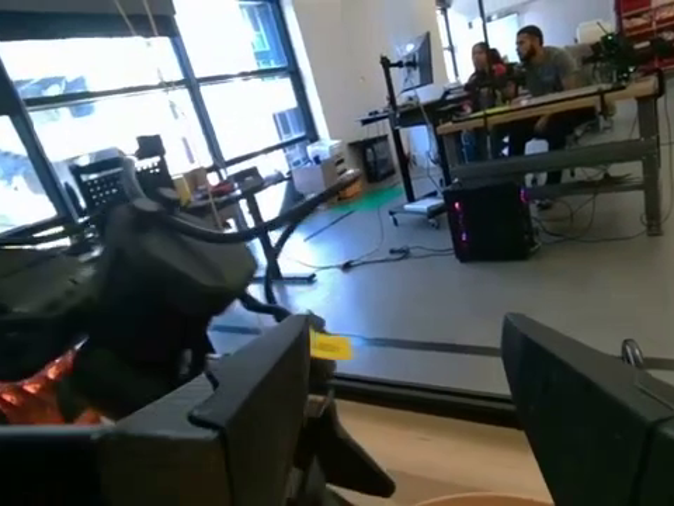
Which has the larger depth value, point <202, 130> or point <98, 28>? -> point <202, 130>
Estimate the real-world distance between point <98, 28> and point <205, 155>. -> 1.28 m
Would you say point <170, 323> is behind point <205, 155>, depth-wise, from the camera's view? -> nope
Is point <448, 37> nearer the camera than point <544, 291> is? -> nope
